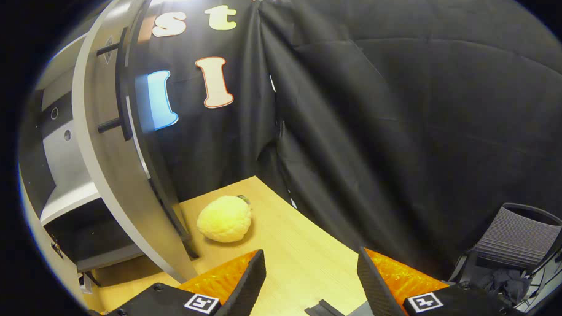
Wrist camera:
(1) Find the distance between the light wood table at <298, 264> and the camera.
Solution: 45.5 cm
(2) Depth of the yellow fuzzy ball at <224, 219> from the viewer?
Solution: 55.7 cm
(3) Quick one: pixel <435, 119> nearer the lens than pixel <222, 100>?
Solution: yes
(4) pixel <369, 105> or pixel <182, 77> nearer to camera
Solution: pixel <369, 105>
(5) How far are the yellow fuzzy ball at <224, 219> and the light wood table at <298, 264> from each other?
Solution: 26.7 cm
(6) Depth to pixel <387, 241>, please.
Solution: 66.5 cm
